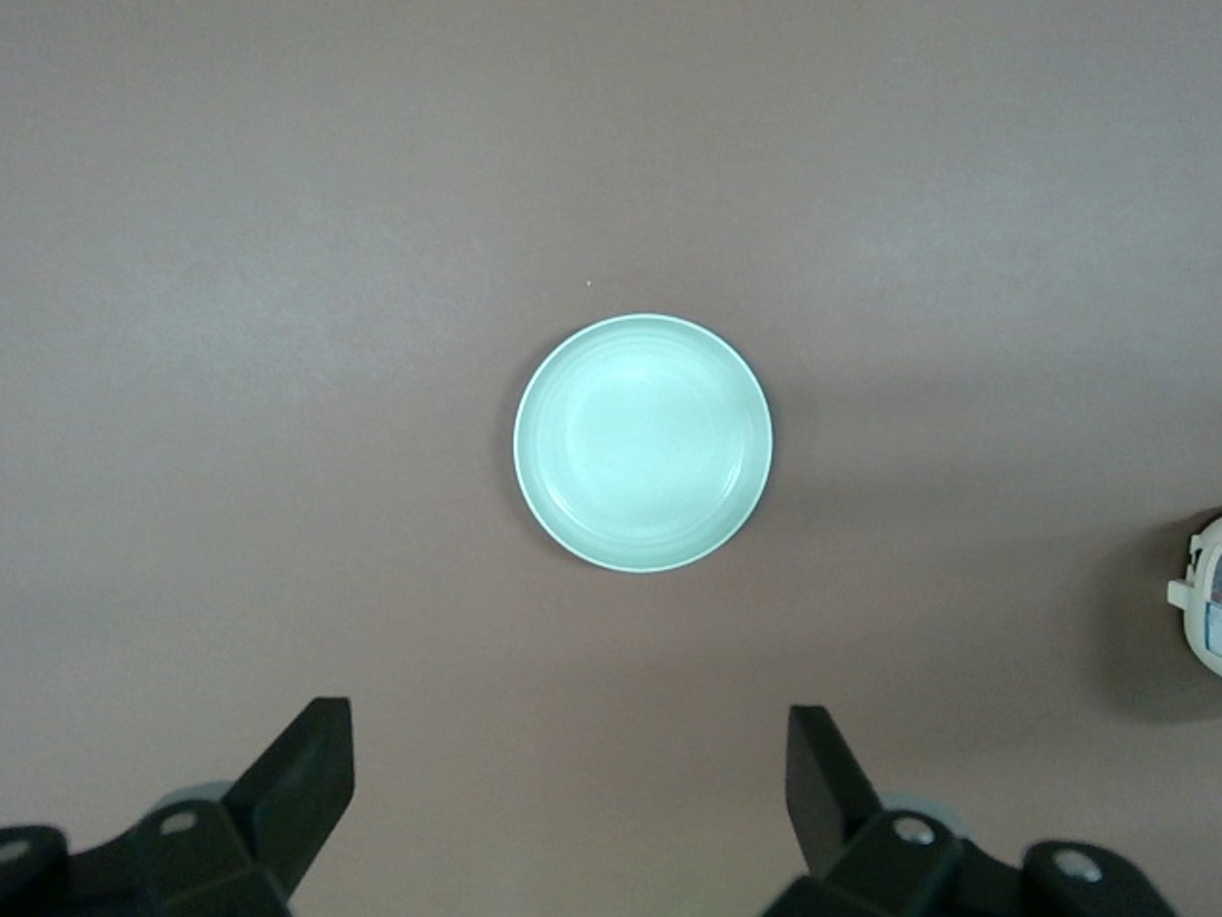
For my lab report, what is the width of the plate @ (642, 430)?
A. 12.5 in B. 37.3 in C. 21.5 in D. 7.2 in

D

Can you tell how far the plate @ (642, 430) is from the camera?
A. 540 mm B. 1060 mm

A

